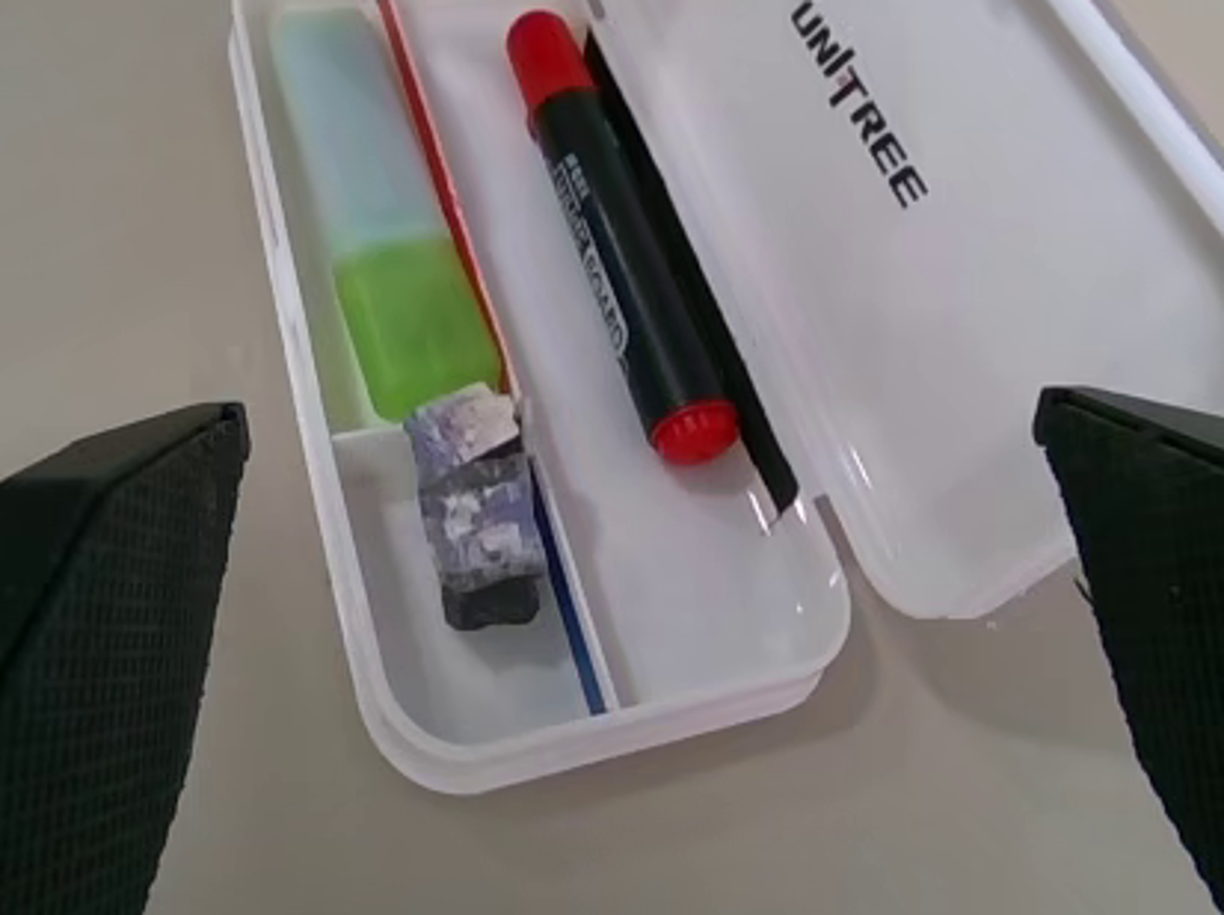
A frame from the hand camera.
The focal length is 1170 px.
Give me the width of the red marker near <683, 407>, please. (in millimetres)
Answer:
Roughly 16 mm
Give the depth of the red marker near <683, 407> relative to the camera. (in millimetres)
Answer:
Roughly 232 mm
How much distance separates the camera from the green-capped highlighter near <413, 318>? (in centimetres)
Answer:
Roughly 23.7 cm
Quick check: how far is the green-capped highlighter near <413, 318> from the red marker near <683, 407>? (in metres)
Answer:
Roughly 0.057 m
